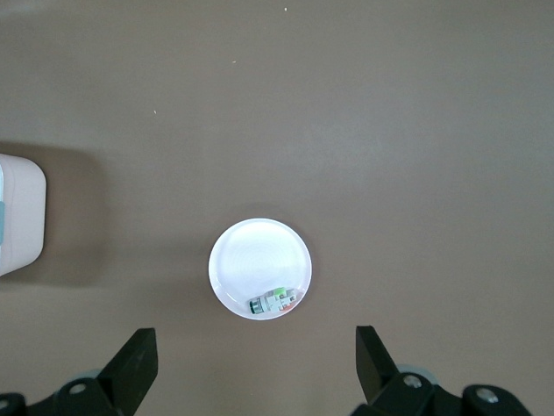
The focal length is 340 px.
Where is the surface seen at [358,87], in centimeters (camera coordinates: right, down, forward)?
(14.6, -21.4, 60.1)

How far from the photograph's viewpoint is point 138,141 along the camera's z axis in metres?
0.61

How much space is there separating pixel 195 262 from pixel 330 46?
0.46 m

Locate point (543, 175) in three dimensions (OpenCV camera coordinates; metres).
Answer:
(0.481, -0.059, 0.605)

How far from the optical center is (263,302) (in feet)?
1.98

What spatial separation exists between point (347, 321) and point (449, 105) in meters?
0.43

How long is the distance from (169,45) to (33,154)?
0.32 m

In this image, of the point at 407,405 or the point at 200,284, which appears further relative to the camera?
the point at 200,284

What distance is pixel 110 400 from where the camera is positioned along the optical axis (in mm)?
111

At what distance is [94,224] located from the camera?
2.040 feet

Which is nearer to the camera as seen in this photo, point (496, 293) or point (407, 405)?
point (407, 405)

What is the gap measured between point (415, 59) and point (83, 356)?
0.82 meters

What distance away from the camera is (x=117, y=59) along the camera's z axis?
1.983 feet

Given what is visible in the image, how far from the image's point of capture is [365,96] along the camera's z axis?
0.60 meters

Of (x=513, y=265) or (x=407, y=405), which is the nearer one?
(x=407, y=405)

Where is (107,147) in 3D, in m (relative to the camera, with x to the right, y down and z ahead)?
(-0.307, -0.109, 0.614)

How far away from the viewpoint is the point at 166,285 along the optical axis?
2.057 feet

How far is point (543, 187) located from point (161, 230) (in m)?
0.70

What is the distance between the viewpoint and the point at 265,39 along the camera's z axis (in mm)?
599

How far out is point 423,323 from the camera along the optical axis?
0.62 metres

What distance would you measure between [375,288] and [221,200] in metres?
0.33
